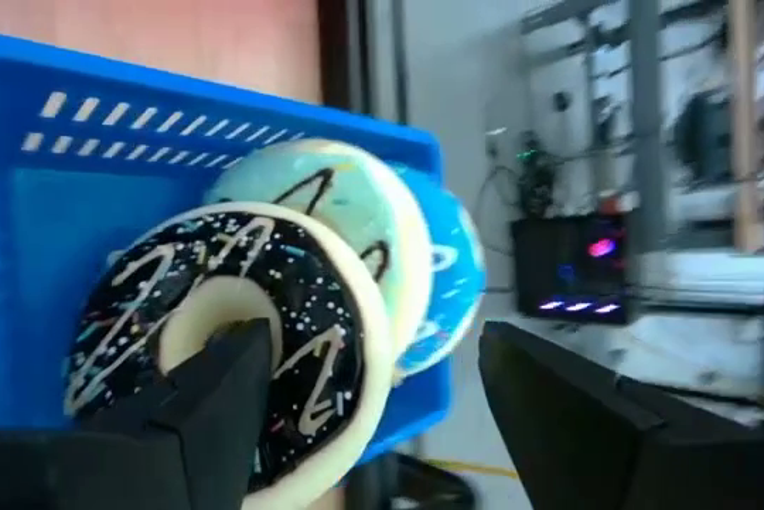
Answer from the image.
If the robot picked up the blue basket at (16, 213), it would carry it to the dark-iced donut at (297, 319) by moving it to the right in the frame.
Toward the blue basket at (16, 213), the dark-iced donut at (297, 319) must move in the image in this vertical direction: up.
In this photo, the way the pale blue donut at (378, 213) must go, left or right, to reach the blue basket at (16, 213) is left.
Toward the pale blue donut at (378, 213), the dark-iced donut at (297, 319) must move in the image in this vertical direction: up.
